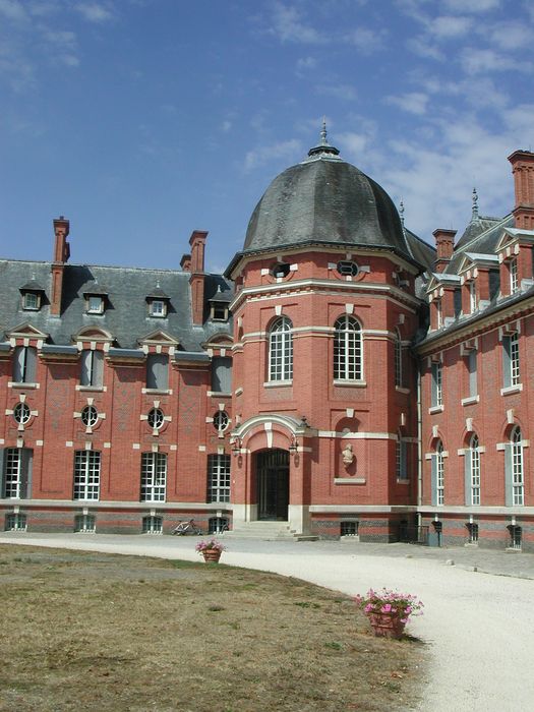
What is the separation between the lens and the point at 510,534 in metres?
29.6

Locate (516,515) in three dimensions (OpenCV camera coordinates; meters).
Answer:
(8.27, 5.28, 29.03)

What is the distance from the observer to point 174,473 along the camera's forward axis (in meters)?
41.2

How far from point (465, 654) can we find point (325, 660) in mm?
1932

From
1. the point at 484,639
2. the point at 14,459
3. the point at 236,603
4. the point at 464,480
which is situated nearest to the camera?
the point at 484,639

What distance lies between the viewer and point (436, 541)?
34.8 m

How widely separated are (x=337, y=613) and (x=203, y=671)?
4.94 m

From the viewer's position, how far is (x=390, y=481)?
3569cm

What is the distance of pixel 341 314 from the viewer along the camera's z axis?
119 feet

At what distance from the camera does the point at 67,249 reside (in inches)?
1727

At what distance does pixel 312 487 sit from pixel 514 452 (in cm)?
856

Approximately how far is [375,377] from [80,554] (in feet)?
51.6

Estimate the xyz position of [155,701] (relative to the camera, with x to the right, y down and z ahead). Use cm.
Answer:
(-107, 331, 839)

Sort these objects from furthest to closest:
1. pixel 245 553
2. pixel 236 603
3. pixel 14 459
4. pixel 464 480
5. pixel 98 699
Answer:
1. pixel 14 459
2. pixel 464 480
3. pixel 245 553
4. pixel 236 603
5. pixel 98 699

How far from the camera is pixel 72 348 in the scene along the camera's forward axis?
41031 mm

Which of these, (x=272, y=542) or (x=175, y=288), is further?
(x=175, y=288)

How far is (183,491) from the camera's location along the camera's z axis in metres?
41.1

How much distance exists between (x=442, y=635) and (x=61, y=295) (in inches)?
1316

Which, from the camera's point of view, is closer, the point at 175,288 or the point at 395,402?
the point at 395,402

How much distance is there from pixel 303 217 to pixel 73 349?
12610mm

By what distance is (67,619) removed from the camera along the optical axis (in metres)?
12.7

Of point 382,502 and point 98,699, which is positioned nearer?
point 98,699

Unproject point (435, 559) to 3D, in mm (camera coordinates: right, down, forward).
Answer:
(4995, 6034, 25891)
